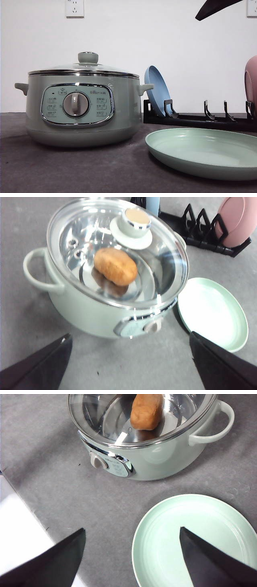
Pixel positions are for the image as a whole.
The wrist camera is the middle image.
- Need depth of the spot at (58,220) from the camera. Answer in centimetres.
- 29.2 centimetres
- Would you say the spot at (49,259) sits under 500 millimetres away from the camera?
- yes
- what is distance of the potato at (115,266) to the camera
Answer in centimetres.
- 33.9 centimetres
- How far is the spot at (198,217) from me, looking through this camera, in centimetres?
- 65.0 centimetres
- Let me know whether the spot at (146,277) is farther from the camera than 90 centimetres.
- no
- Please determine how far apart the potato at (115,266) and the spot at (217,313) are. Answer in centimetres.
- 32.7 centimetres
